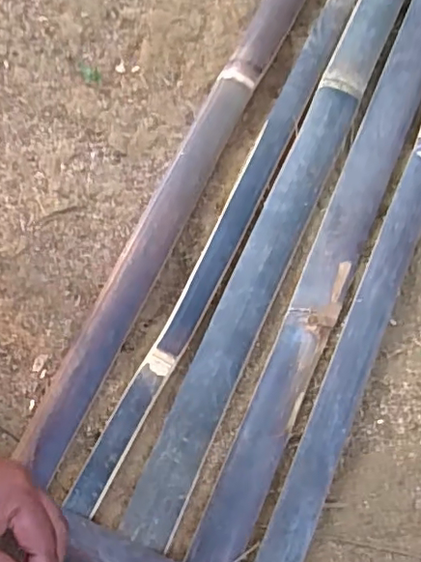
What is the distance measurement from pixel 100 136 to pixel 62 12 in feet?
0.520

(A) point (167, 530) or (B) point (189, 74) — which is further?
(B) point (189, 74)

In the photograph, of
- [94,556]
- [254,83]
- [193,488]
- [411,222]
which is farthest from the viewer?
[254,83]

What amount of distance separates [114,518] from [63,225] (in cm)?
27.9

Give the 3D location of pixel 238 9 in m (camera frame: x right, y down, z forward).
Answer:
(0.030, -0.280, 0.661)

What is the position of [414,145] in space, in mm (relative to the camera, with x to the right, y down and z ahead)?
(195, -125, 575)

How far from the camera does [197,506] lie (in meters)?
0.453

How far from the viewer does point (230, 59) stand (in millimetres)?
626

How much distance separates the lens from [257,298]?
0.515m

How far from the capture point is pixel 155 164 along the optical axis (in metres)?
0.583

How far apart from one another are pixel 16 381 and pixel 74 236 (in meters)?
0.150

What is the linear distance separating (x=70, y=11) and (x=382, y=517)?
1.951ft

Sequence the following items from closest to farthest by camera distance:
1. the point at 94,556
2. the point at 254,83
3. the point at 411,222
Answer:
the point at 94,556, the point at 411,222, the point at 254,83

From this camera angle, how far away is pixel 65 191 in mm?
564

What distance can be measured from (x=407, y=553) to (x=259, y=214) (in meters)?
0.328

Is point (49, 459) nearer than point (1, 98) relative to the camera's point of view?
Yes

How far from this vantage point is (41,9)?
657 mm

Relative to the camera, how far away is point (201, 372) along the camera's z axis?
48.6 centimetres

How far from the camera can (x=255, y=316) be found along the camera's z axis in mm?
508

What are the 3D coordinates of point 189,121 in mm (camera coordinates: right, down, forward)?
(-21, -156, 606)

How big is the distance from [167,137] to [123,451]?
314 millimetres

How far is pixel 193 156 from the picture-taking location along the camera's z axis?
572 millimetres

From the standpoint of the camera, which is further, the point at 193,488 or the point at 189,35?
the point at 189,35
